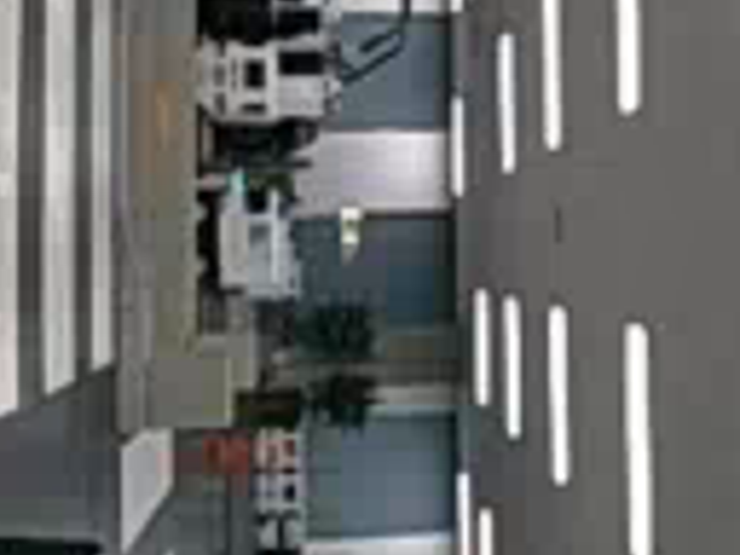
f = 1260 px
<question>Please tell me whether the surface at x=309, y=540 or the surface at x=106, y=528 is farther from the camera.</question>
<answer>The surface at x=309, y=540.</answer>
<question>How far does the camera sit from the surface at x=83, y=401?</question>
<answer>Around 5.85 m.</answer>
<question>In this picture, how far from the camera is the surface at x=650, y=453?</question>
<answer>Around 6.37 m.</answer>
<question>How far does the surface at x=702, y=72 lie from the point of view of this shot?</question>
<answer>Around 5.36 m.</answer>
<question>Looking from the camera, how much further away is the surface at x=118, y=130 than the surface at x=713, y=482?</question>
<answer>Around 1.24 m.</answer>
